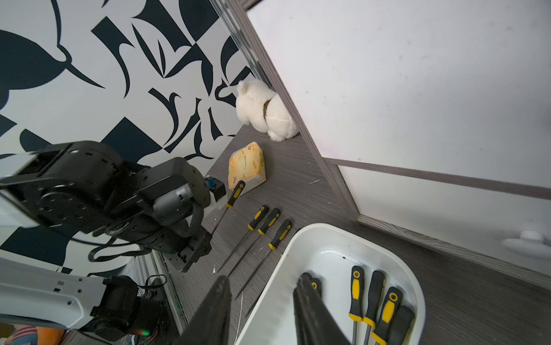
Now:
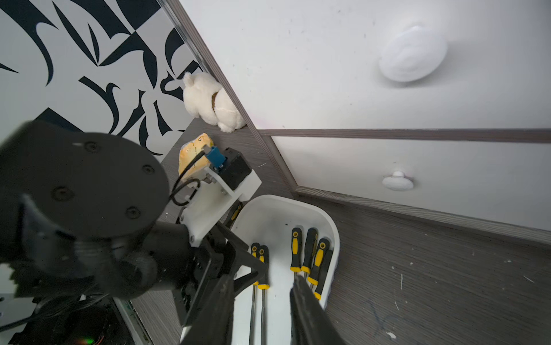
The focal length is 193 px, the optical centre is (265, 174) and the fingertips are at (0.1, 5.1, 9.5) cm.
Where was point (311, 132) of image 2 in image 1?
[399, 170]
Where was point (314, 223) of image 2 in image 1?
[382, 266]
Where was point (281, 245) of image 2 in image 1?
[336, 282]
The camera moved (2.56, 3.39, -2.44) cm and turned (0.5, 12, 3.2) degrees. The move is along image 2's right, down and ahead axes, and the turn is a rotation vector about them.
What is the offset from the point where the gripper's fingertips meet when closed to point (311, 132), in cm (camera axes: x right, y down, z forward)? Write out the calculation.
Match in image 1: (399, 170)
Lens distortion: small
Without the rotation = (399, 170) rotated by (-0.5, -12, -3.2) degrees = (346, 166)
Shift in x = 346 - 311 = 35 px
Pixels from centre = 346 - 265 = 81 px
Depth = (focal length · move right - pixels from centre · move ahead) / shift = (193 · 2.56 - 81 · (-2.44)) / 35 = (494.08 - (-197.64)) / 35 = 691.72 / 35 = 19.8 cm
Right of the camera ≈ 4.7 cm
Down from the camera ≈ -4.0 cm
Offset = (right, down, depth) - fingertips = (4.7, -4.0, 19.8) - (0.1, 5.1, 9.5) = (4.6, -9.1, 10.3) cm
Between the fingers? no
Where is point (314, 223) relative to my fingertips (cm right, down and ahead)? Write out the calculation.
Match in image 1: (382, 266)
Lens distortion: small, but non-square pixels can throw off triangulation
Depth ≈ 29.9 cm
Right of the camera ≈ 7.7 cm
Down from the camera ≈ 7.2 cm
Offset = (right, down, depth) - fingertips = (7.7, 7.2, 29.9) - (0.1, 5.1, 9.5) = (7.6, 2.1, 20.4) cm
Between the fingers? no
